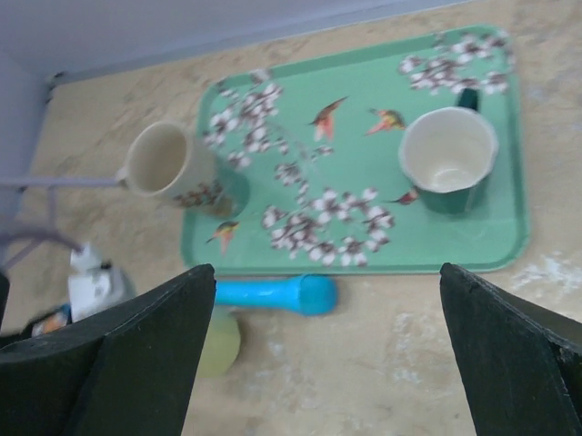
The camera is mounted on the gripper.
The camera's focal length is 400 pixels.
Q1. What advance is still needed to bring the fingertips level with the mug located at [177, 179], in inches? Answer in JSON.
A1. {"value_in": 10}

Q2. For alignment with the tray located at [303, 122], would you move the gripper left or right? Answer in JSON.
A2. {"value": "left"}

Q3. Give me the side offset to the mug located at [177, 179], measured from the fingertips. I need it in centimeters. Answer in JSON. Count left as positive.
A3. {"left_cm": 16}

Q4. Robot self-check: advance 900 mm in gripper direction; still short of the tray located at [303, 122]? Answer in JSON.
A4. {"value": false}

